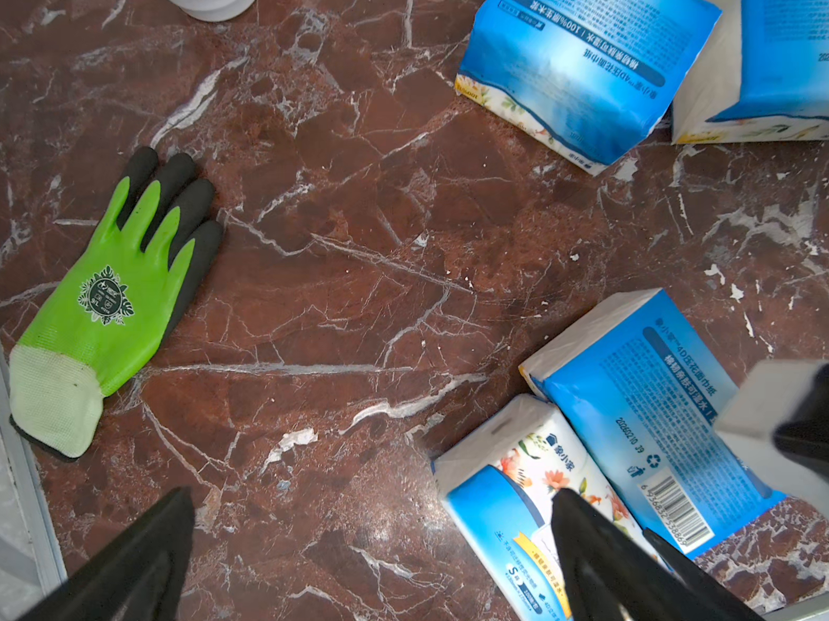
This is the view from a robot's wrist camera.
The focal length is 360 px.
The straight-line distance between the gripper tips and the green glove at pixel x=111, y=301 is 0.289m.
